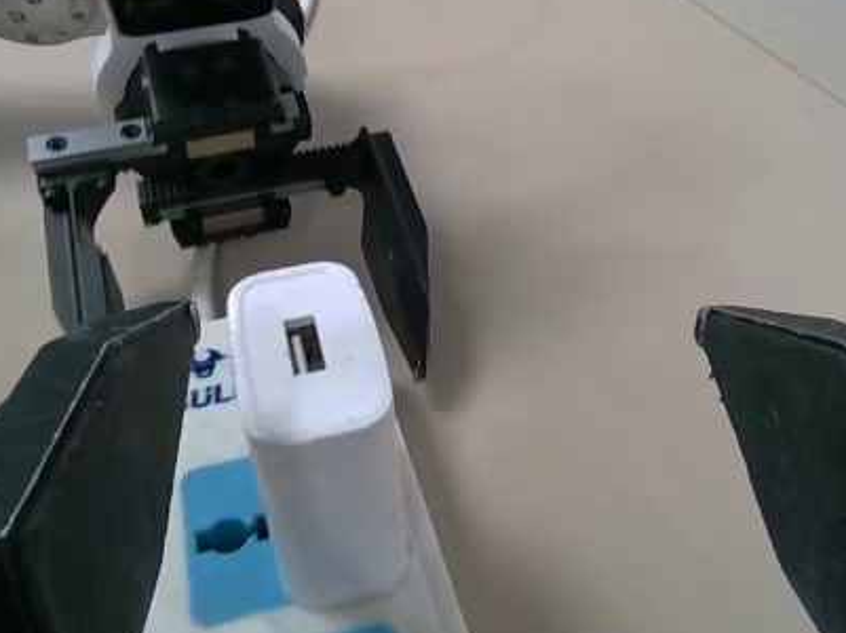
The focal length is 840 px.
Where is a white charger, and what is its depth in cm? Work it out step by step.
Position in the image: (311, 363)
Opposite edges: (286, 268), (359, 597)
Apparent size = √((359 − 286)² + (597 − 268)²) = 337 px
True size ≈ 6.8 cm
Distance from the camera = focal length × true size ÷ apparent size = 840 × 6.8 ÷ 337 = 16.9 cm
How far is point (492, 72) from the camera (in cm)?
37.7
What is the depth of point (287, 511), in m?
0.149
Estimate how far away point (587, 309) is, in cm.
25.0
